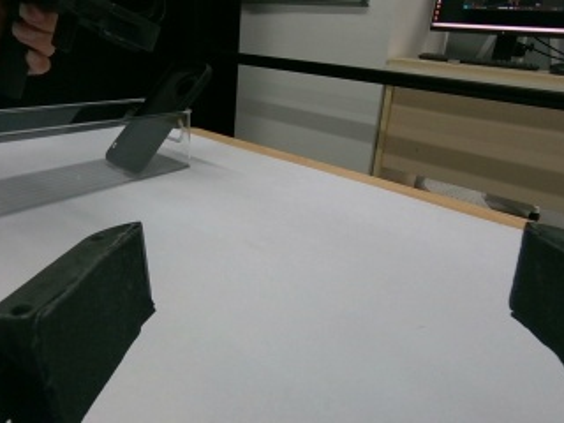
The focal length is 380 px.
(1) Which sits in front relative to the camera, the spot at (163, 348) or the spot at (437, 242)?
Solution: spot at (163, 348)
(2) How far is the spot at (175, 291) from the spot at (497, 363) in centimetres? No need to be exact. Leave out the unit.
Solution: 21
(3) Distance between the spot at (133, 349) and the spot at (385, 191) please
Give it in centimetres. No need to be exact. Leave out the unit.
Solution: 35
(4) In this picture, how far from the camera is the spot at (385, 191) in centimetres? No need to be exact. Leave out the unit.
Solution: 48
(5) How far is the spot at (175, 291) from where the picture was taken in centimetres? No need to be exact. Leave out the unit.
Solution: 27
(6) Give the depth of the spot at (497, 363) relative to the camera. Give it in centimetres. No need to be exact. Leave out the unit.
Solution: 22
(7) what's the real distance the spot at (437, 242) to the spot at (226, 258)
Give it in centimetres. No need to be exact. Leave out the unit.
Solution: 20
